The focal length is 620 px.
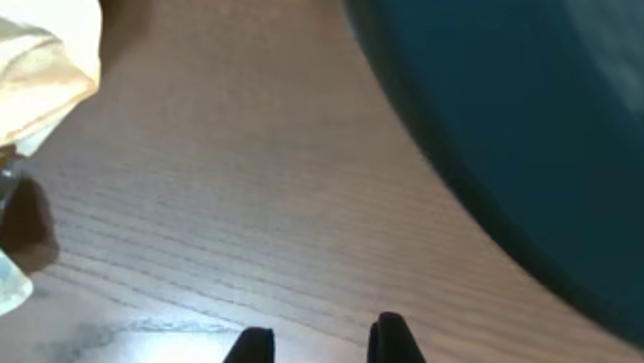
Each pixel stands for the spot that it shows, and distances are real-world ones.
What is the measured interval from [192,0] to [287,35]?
0.054 metres

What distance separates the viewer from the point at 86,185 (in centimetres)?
32.3

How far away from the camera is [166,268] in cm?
33.7

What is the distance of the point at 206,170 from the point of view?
332 millimetres

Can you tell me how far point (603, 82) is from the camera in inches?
12.81

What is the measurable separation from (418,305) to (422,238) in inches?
1.54

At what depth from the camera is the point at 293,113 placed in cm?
33.5

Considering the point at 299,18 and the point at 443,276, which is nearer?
the point at 299,18

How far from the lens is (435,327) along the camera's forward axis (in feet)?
1.207

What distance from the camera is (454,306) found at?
14.48 inches

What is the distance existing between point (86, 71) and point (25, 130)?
4.1cm

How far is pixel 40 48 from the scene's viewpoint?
0.906 feet

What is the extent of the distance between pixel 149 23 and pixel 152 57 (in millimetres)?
18

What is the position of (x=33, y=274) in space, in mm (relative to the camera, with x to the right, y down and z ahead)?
(-156, 50, 326)

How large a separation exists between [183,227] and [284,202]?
0.057 metres

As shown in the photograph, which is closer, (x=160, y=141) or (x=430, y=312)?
(x=160, y=141)

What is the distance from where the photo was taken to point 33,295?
1.075 feet

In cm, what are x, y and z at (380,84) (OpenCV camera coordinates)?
(3.2, -5.4, 34.0)

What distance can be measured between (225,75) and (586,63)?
0.188m

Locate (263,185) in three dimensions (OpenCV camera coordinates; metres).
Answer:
(-0.033, 0.002, 0.339)
